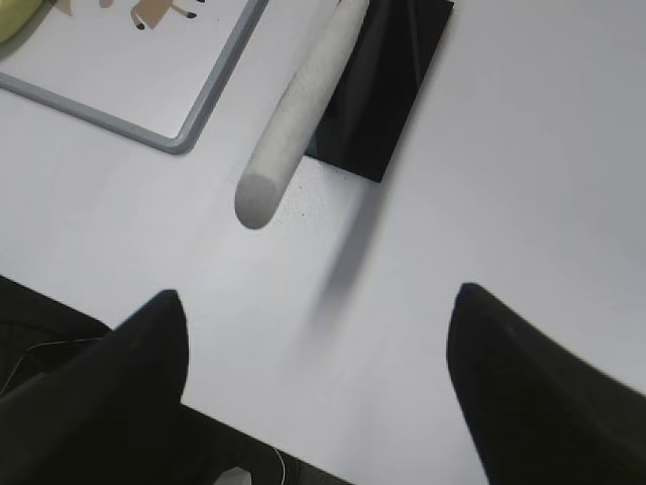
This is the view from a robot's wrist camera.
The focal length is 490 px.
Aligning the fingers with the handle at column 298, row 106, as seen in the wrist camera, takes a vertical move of 3.3 centimetres up.
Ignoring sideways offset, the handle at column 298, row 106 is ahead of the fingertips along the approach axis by 10.4 centimetres.
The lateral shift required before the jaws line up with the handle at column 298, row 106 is 0.7 centimetres left.
